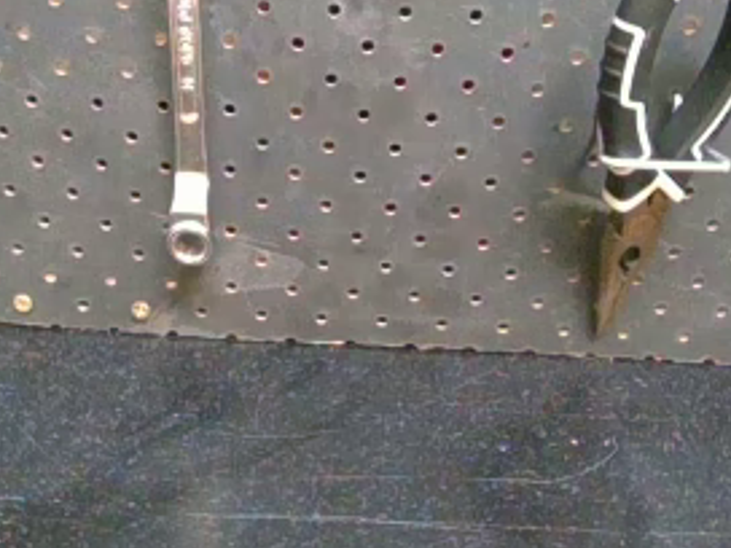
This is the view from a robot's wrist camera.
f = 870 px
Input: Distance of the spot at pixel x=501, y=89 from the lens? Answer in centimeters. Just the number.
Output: 33.0
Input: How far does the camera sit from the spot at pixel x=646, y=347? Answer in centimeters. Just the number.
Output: 38.4
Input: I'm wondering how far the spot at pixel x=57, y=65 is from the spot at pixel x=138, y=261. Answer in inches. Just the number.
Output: 3.4
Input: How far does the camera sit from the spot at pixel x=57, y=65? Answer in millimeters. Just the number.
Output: 323
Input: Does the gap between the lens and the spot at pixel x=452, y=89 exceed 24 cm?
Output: yes
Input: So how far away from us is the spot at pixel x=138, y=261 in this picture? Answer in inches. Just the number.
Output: 14.3
